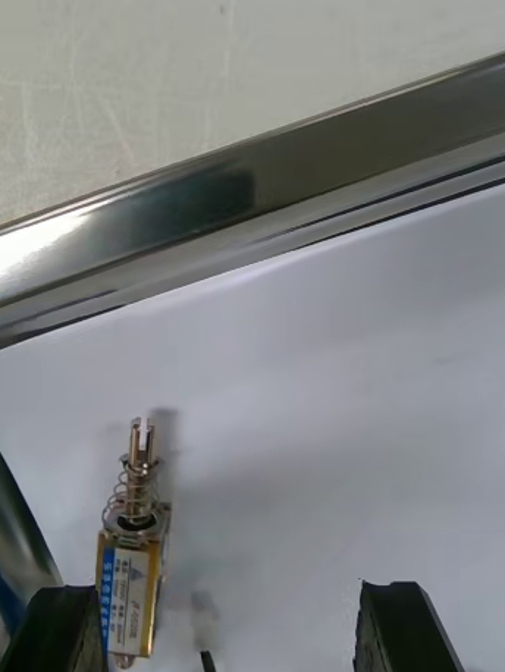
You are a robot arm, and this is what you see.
What is the distance between the camera and the metal tray at (264, 192)? Give it in meters. Answer in a sentence.
Relative to the camera, the metal tray at (264, 192) sits at a depth of 0.093 m.
Compute the depth of the point at (81, 506) in camera coordinates. Give it in meters. Answer in a sentence.
The distance from the camera to the point at (81, 506) is 0.132 m.
Estimate depth: the point at (477, 442). Give it in meters. Answer in a sentence.
In this image, the depth of the point at (477, 442) is roughly 0.139 m.
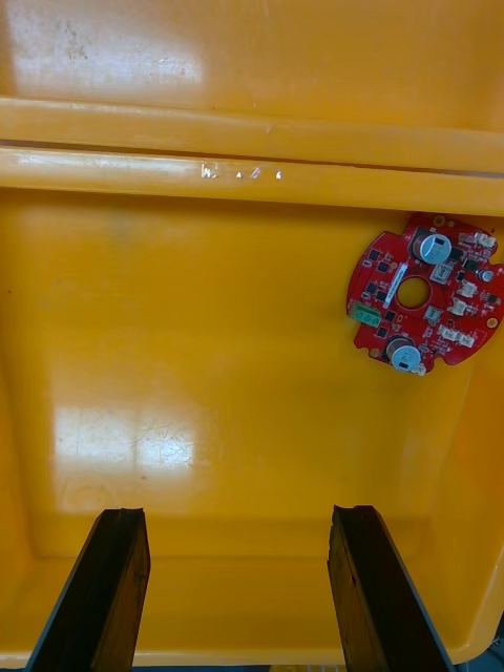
What is the distance between the camera and the red circuit board at (426, 295)? Give it in meters. Answer in a sentence.
Relative to the camera, the red circuit board at (426, 295) sits at a depth of 0.246 m.
Compute the depth of the yellow bin at (210, 421) in camera coordinates. Give it in meters. Answer in a sentence.
The distance from the camera to the yellow bin at (210, 421) is 0.275 m.
Estimate depth: the point at (41, 547). Give it in meters. Answer in a sentence.
In this image, the depth of the point at (41, 547) is roughly 0.309 m.
